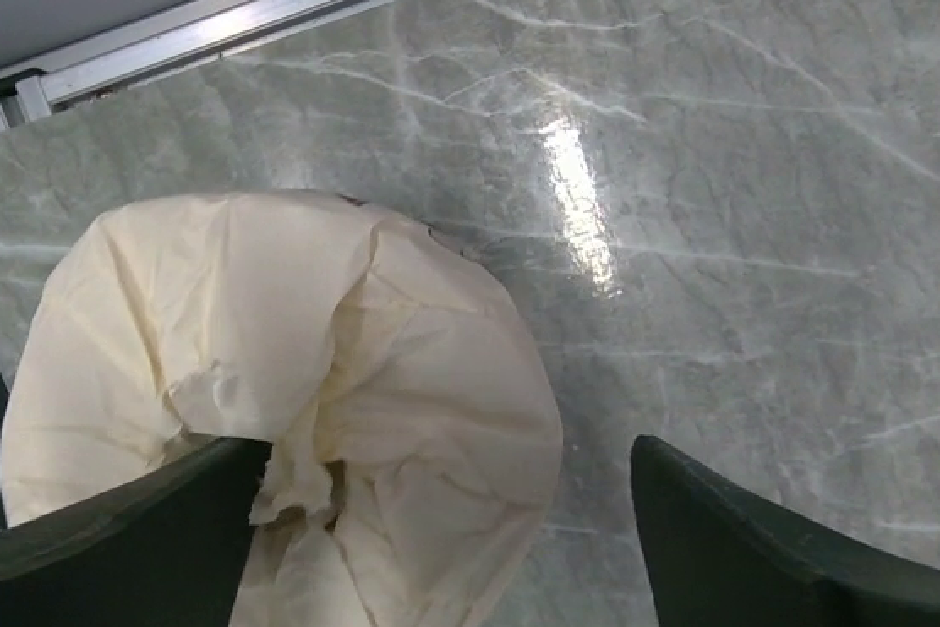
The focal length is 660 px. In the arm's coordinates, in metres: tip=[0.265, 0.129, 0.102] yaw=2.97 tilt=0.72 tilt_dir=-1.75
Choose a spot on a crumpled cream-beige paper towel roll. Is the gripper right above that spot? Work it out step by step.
Crumpled cream-beige paper towel roll: pixel (391, 382)
Going straight down, the gripper lands at: (446, 447)
Gap right in the image ≈ -0.010 m
Gap up in the image ≈ 0.019 m
Image right, in the arm's axes = (cos(yaw), sin(yaw)) = (cos(2.97), sin(2.97)) = (-0.985, 0.171)
Image up, in the arm's axes = (-sin(yaw), cos(yaw)) = (-0.171, -0.985)
Move = gap right × image right + gap up × image up = -0.010 × (-0.985, 0.171) + 0.019 × (-0.171, -0.985) = (0.007, -0.020) m
New position = tip + move = (0.265, 0.129) + (0.007, -0.020) = (0.272, 0.109) m
Length of the move = √(0.007² + (-0.020)²) = 0.021 m
Lined up (within 0.02 m)? 0.021 ≥ 0.02, so no
